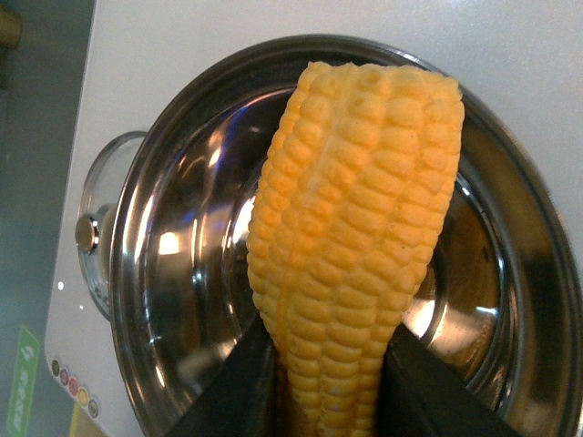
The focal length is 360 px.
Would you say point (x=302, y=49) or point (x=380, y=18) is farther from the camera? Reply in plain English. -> Point (x=380, y=18) is further away.
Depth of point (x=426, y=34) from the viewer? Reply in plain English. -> Estimated at 25.3 cm.
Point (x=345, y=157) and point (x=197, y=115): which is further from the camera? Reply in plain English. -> Point (x=197, y=115) is deeper.
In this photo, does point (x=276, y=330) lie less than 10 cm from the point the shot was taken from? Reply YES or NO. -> YES
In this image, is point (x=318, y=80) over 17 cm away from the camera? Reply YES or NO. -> NO
